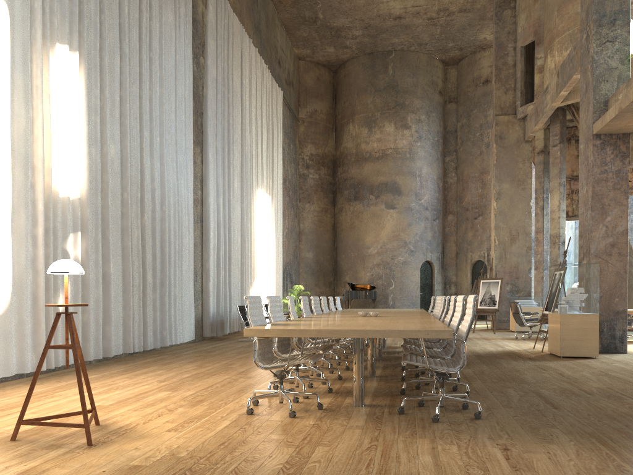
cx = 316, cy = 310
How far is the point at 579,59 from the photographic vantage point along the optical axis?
36.6 ft

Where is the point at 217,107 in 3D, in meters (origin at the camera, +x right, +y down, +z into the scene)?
(-2.44, -4.99, 13.35)

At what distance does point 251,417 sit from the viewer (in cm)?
457

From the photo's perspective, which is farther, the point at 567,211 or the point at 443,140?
the point at 443,140

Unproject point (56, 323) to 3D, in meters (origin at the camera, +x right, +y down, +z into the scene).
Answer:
(-1.86, 0.09, 3.89)

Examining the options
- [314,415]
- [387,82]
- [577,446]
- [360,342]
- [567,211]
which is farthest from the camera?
[387,82]

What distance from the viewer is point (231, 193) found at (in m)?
14.2

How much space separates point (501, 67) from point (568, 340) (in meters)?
11.1

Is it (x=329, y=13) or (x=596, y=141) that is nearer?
(x=596, y=141)

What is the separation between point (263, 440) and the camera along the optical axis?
12.5ft

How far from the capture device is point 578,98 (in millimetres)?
12895

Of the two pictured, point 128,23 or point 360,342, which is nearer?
point 360,342

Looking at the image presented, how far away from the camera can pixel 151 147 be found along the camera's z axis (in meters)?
9.93

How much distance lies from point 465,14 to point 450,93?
4.66 meters

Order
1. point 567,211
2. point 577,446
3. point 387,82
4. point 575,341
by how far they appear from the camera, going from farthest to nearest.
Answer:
point 387,82, point 567,211, point 575,341, point 577,446

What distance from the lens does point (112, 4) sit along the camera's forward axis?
339 inches

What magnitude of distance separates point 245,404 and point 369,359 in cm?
220

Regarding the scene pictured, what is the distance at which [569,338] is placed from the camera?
348 inches

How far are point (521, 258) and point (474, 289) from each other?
166cm

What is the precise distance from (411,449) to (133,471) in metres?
1.74

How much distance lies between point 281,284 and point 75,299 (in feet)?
41.9

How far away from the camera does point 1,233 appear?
6.25 meters

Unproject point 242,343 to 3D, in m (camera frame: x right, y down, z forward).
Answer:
(-1.64, 0.72, 11.94)
